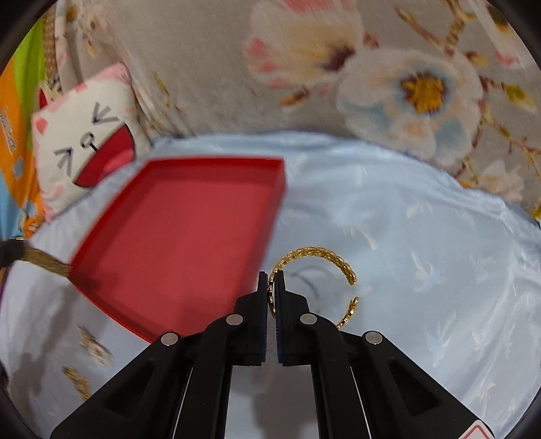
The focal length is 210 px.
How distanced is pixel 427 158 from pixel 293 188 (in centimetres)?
23.1

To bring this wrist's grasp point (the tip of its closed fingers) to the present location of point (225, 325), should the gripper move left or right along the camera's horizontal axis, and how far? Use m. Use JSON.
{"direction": "left", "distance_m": 0.019}

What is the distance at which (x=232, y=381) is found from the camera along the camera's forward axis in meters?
0.142

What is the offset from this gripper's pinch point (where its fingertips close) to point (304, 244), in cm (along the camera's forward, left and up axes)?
(10.0, -3.5, 1.7)

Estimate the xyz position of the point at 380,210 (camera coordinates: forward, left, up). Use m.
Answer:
(0.226, -0.129, 0.020)

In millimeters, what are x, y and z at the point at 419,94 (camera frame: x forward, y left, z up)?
(182, -195, 175)

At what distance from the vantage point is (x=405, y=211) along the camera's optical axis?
8.52 inches

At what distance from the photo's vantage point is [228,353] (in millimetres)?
64

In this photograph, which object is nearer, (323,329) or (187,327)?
(323,329)

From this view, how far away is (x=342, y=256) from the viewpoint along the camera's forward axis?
0.208 meters

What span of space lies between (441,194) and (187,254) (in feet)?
1.163

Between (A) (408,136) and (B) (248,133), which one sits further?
(B) (248,133)

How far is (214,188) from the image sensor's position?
30.5 centimetres

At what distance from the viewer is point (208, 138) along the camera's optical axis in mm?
391

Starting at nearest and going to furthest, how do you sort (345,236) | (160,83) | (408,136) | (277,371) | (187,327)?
(277,371) < (187,327) < (345,236) < (408,136) < (160,83)

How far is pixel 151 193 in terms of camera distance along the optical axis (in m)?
0.322

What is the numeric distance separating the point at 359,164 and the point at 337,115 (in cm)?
9.0

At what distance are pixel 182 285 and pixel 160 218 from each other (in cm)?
12.5

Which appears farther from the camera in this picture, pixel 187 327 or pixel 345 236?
pixel 345 236

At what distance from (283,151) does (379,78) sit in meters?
0.190

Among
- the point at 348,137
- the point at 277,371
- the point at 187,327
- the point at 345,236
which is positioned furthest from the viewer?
the point at 348,137

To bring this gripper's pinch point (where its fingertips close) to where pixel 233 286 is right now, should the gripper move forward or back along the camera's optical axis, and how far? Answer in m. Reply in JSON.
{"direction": "forward", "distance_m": 0.075}

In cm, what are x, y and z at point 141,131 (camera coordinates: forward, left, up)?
(42.7, 34.1, 25.0)

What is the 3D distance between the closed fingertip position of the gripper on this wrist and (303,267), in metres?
0.087

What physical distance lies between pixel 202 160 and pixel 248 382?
28.5 centimetres

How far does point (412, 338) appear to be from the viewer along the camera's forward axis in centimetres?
13.8

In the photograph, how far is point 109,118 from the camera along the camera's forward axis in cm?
33.2
